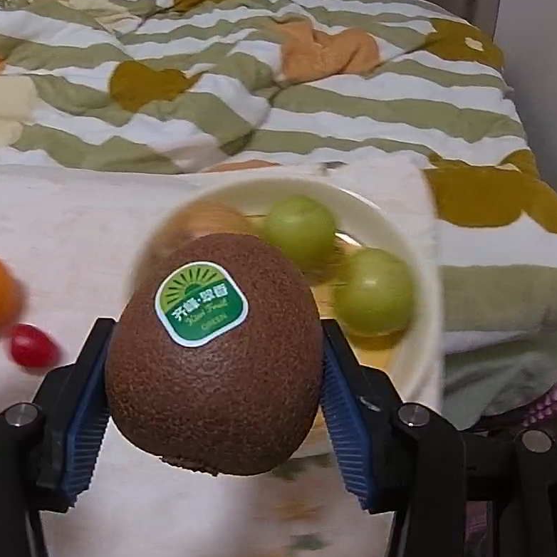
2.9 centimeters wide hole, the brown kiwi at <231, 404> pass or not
nope
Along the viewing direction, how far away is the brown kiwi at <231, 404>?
roughly 8.1 centimeters
